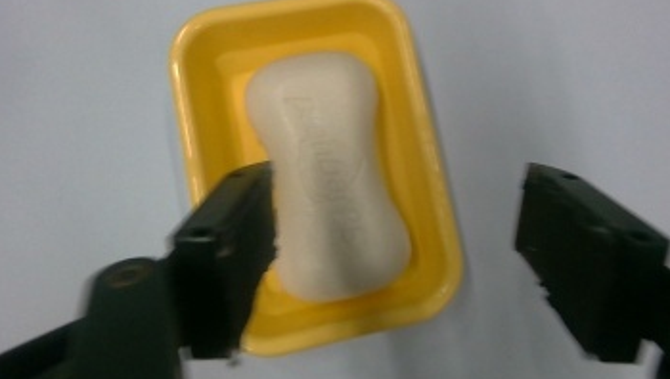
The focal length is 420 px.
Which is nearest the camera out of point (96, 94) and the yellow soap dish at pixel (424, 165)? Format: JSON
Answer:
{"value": "yellow soap dish at pixel (424, 165)"}
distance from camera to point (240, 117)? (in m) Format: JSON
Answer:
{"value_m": 0.180}
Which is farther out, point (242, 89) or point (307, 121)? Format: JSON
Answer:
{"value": "point (242, 89)"}
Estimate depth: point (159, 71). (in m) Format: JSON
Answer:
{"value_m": 0.192}
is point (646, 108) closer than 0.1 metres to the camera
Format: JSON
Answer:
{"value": false}
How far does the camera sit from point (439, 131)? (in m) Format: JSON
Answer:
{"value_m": 0.196}
